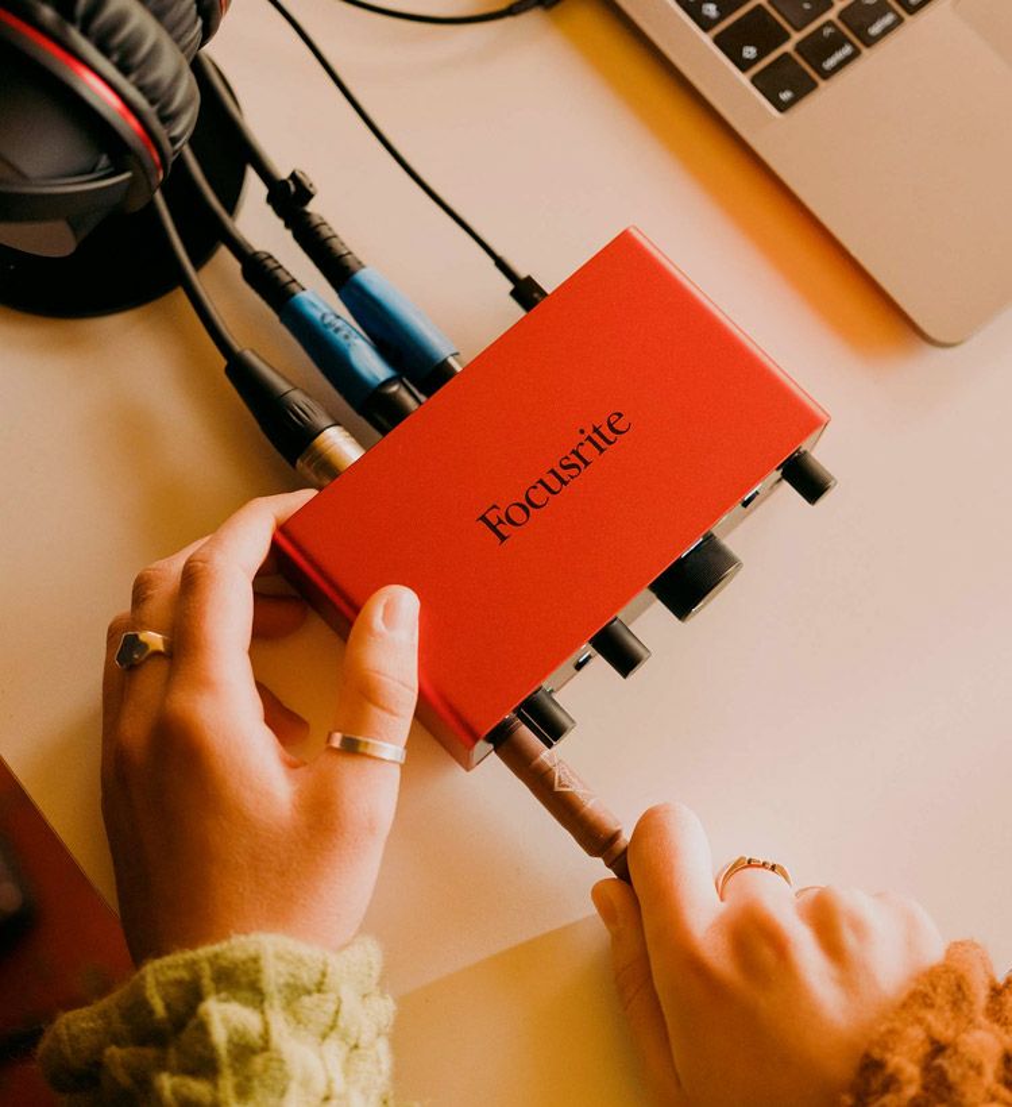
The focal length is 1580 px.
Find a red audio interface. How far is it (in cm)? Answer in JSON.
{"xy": [559, 485], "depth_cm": 44.6}
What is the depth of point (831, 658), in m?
0.490
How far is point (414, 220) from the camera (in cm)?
51.8
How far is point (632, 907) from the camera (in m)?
0.456
